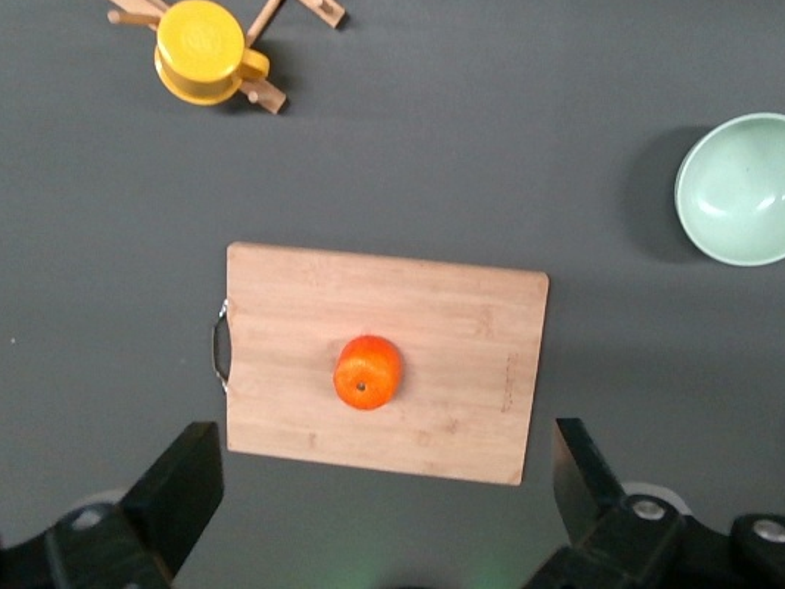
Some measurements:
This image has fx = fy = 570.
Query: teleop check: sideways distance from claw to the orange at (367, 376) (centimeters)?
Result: left: 4.6cm
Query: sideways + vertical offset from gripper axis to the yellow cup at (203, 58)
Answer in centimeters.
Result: left: 16.9cm and up: 18.4cm
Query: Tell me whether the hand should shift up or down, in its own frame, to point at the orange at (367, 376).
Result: down
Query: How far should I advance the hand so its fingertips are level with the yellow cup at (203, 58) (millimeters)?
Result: 311mm
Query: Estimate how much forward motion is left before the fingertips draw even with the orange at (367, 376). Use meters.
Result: 0.374m
